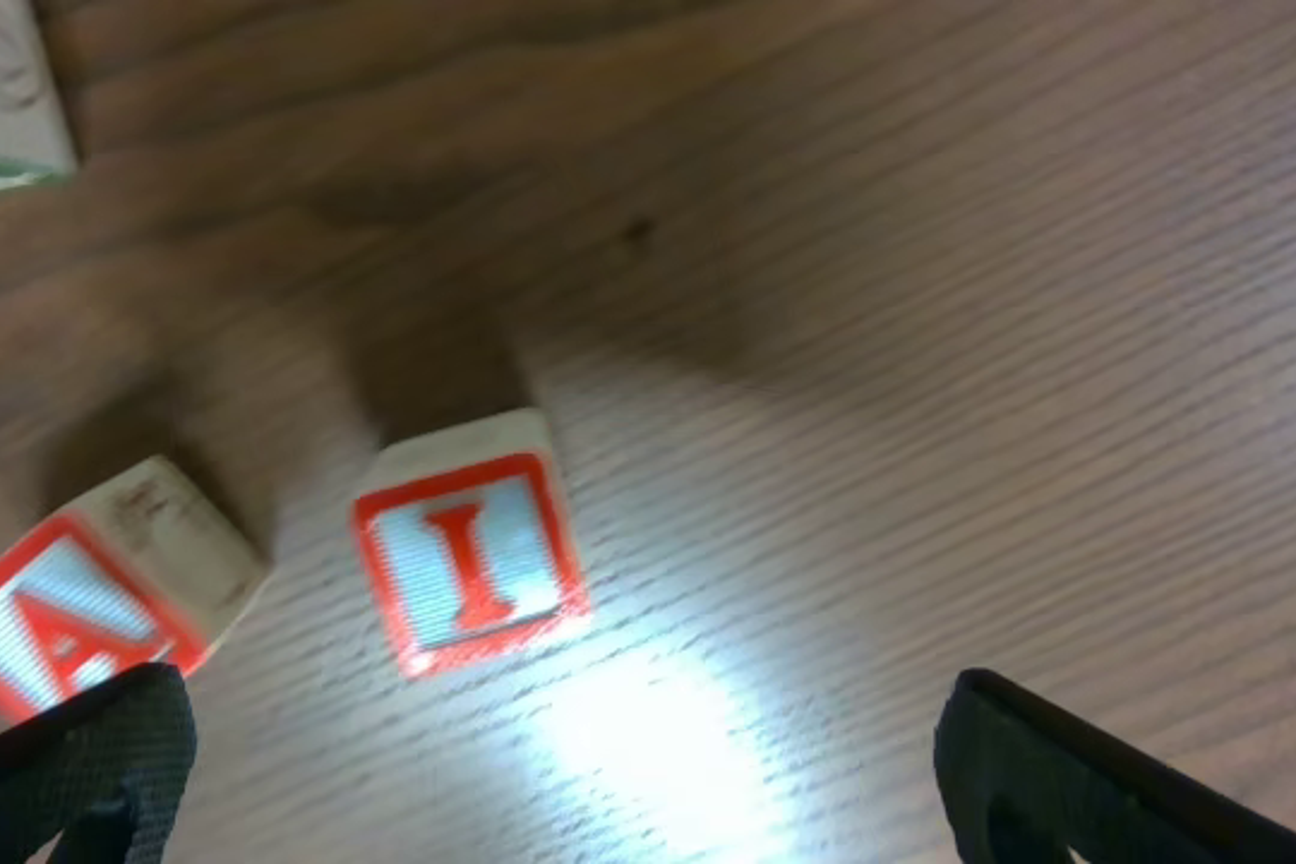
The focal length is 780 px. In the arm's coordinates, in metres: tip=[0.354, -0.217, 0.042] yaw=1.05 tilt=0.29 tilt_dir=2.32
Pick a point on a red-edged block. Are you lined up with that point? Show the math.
Red-edged block: at (464, 536)
Spot straight below the gripper: (539, 635)
Offset right in the picture ≈ -0.011 m
Offset up in the picture ≈ 0.015 m
Picture right, in the arm's axes = (cos(yaw), sin(yaw)) = (cos(1.05), sin(1.05)) = (0.498, 0.867)
Picture up, in the arm's axes = (-sin(yaw), cos(yaw)) = (-0.867, 0.498)
Move = offset right · picture right + offset up · picture up = -0.011 · (0.498, 0.867) + 0.015 · (-0.867, 0.498) = (-0.018, -0.002) m
Target = tip + move = (0.354, -0.217) + (-0.018, -0.002) = (0.336, -0.219) m
Distance to move = √((-0.018)² + (-0.002)²) = 0.018 m
Lined up (within 0.02 m)? 0.018 < 0.02, so yes
